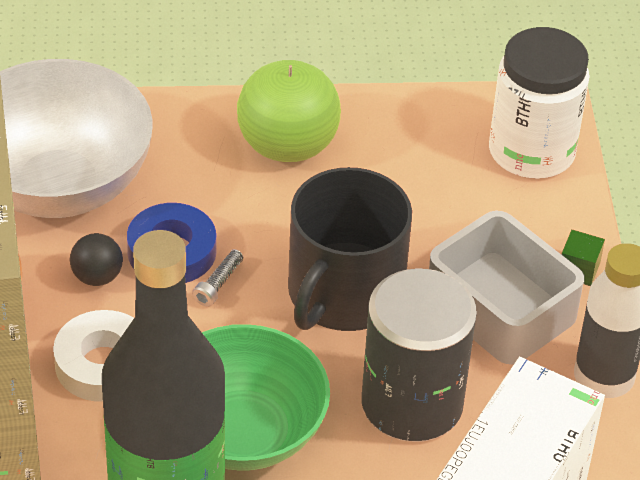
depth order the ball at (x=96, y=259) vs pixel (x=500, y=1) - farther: pixel (x=500, y=1)
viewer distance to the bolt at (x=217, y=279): 1.6 meters
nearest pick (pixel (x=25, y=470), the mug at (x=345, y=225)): pixel (x=25, y=470)
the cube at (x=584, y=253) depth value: 1.6 meters
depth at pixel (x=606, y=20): 3.2 meters
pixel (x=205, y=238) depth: 1.6 meters
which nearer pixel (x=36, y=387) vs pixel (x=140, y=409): pixel (x=140, y=409)
